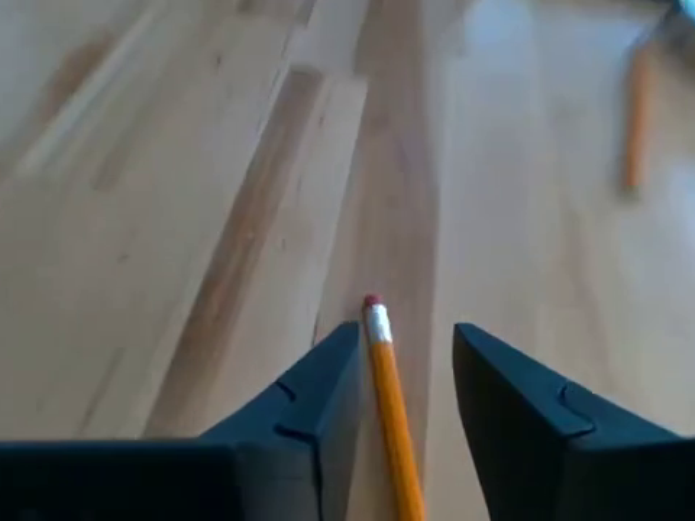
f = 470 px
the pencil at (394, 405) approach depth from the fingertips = 0.032 m
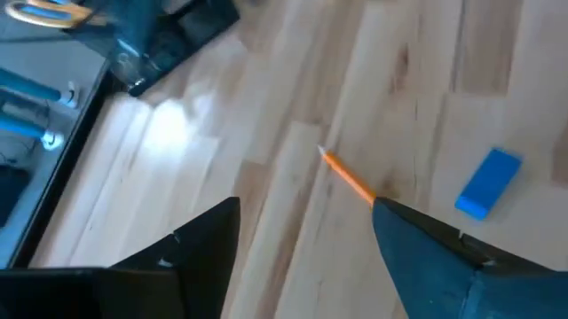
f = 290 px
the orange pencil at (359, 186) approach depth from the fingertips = 0.127 m
